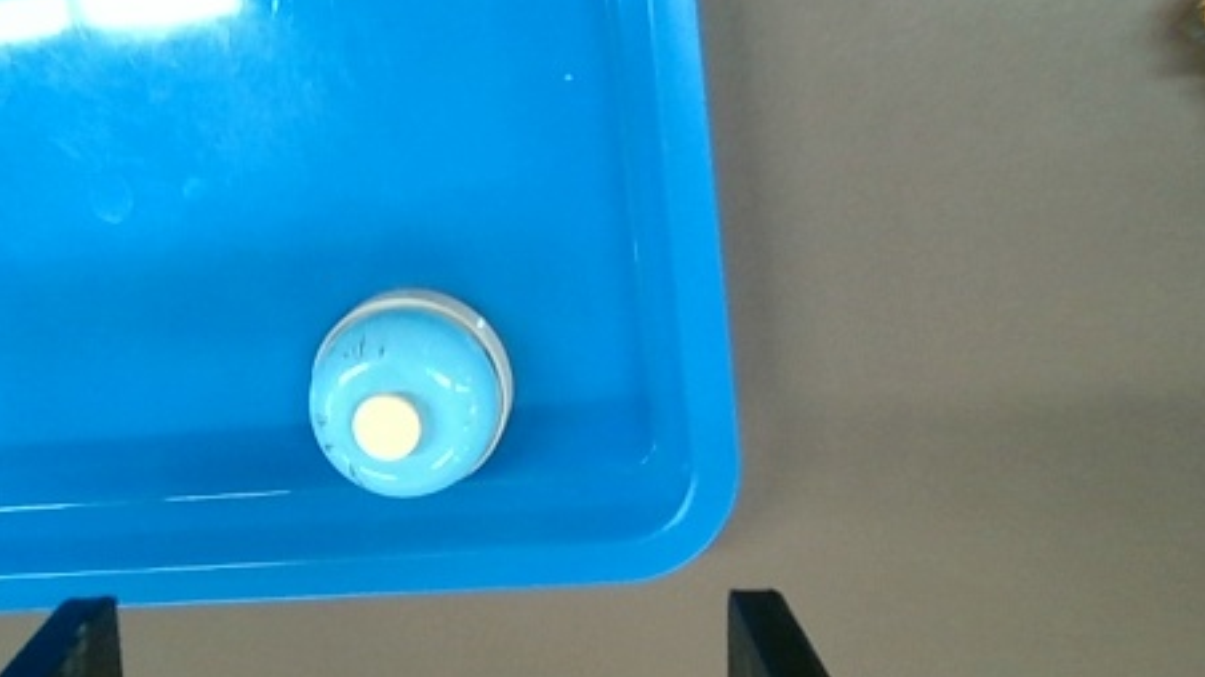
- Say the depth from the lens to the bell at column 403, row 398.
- 30.1 cm
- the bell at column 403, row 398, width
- 6.1 cm
